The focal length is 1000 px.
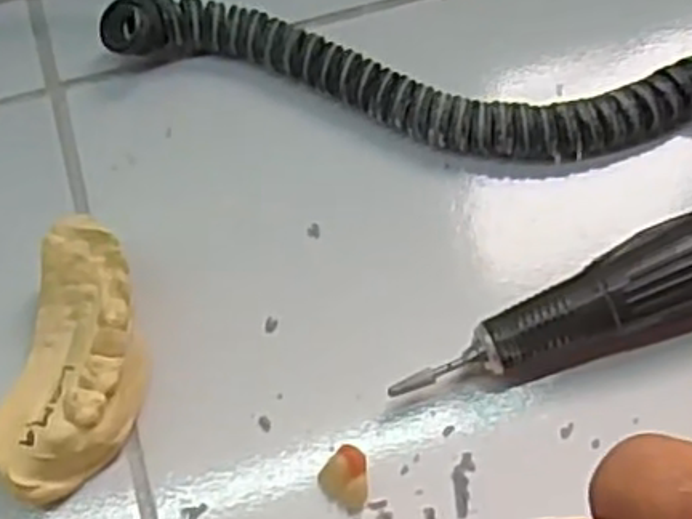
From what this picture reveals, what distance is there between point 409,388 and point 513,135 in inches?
3.19

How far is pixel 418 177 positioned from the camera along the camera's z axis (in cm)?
30.1

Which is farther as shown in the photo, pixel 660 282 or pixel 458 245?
pixel 458 245

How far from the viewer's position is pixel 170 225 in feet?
0.982

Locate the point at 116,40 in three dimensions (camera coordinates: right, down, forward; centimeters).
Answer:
(-7.0, -6.7, 30.8)

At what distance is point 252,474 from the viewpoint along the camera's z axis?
27.2 cm

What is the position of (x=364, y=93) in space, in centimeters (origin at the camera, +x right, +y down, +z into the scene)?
(0.6, -5.0, 30.1)

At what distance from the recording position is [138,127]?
0.312 meters

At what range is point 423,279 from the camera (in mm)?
291

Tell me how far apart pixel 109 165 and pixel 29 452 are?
90 mm

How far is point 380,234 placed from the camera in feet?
0.973

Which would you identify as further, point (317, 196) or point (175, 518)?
point (317, 196)

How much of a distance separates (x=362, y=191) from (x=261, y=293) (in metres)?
0.043

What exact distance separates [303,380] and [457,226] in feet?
0.210

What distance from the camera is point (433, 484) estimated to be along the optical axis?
27.0 cm

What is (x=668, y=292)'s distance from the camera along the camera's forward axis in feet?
0.868

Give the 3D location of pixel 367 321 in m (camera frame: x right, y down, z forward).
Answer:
(0.006, 0.017, 0.288)

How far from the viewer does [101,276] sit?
0.895 feet

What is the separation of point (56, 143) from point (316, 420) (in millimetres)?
118

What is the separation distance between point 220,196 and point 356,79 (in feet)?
0.177
